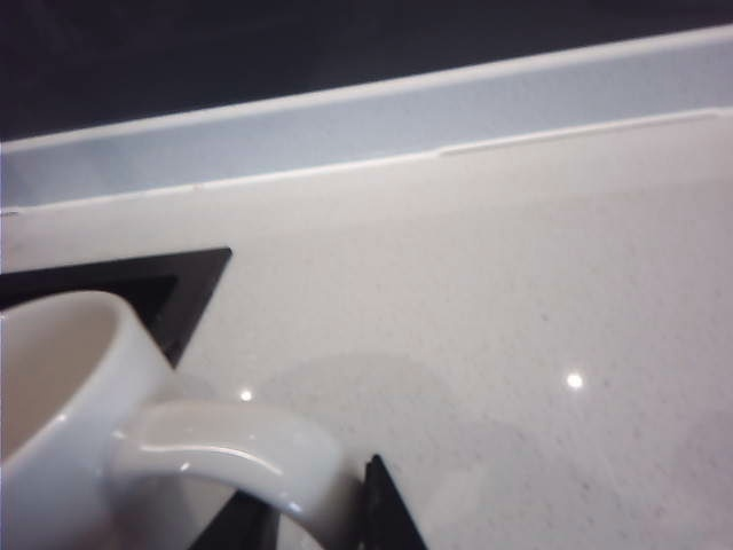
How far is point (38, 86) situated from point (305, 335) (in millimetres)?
318

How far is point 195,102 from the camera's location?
40.2 centimetres

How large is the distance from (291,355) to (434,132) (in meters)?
0.21

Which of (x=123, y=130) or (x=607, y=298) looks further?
(x=123, y=130)

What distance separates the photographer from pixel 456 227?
1.007 ft

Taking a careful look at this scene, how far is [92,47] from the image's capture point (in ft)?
1.25

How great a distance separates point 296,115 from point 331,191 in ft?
0.20

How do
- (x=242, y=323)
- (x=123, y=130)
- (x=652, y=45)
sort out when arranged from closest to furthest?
(x=242, y=323)
(x=652, y=45)
(x=123, y=130)

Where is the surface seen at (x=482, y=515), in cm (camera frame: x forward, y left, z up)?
(16.4, -3.4, -7.6)

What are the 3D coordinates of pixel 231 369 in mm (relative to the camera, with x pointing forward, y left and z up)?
(241, 65, -44)

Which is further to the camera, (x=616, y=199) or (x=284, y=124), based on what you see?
(x=284, y=124)

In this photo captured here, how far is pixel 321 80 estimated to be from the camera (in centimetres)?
38.8

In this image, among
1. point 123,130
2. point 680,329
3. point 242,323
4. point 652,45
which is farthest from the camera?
point 123,130

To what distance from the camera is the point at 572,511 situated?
0.527 feet

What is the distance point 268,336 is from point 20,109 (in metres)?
0.32

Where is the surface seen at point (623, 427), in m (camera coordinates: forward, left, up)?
(0.181, -0.087, -0.053)

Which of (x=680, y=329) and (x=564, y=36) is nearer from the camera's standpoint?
(x=680, y=329)

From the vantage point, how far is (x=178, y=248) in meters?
0.35

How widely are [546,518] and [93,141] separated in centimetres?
40.1

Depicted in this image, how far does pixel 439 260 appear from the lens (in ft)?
0.93

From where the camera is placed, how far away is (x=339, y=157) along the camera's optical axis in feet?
1.30

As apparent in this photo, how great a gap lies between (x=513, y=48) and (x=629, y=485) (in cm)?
30.5

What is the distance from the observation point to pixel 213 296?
29.3cm
